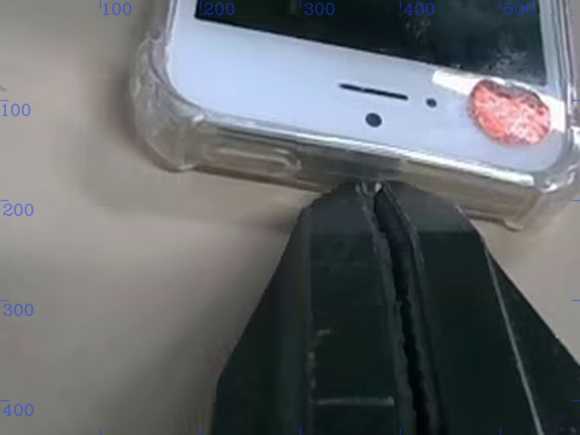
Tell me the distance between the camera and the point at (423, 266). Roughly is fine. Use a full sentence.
Measured from the camera, the point at (423, 266) is 0.08 m away.
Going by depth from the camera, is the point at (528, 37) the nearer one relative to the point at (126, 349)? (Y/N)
N
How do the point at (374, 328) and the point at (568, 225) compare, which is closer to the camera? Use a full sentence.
Looking at the point at (374, 328) and the point at (568, 225), the camera sits closer to the point at (374, 328).
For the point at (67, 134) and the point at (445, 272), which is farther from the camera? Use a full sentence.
Of the point at (67, 134) and the point at (445, 272), the one sitting further away is the point at (67, 134).
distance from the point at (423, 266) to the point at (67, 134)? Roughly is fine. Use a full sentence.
From the point at (423, 266) to the point at (67, 134) it is 0.05 m.
